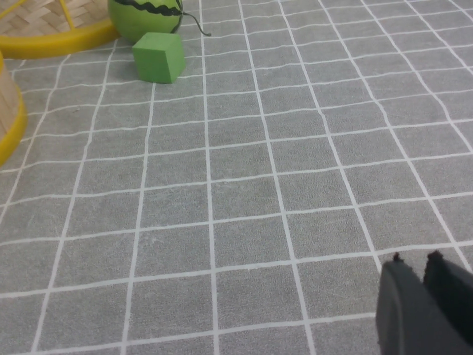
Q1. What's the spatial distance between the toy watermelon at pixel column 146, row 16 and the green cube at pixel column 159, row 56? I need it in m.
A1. 0.068

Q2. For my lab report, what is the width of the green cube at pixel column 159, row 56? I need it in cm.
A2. 4.9

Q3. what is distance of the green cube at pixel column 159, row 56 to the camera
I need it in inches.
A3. 16.4

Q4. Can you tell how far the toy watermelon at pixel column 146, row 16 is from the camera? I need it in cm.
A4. 45.5

